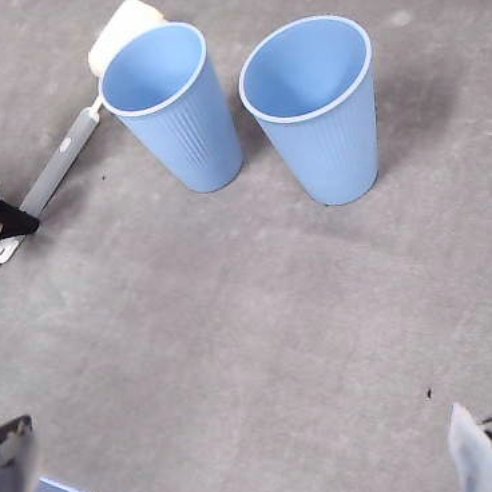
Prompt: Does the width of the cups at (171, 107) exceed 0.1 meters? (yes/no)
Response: No.

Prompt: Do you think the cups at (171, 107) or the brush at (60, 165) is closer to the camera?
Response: The cups.

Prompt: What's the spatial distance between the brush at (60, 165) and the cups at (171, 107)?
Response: About 20.7 centimeters.

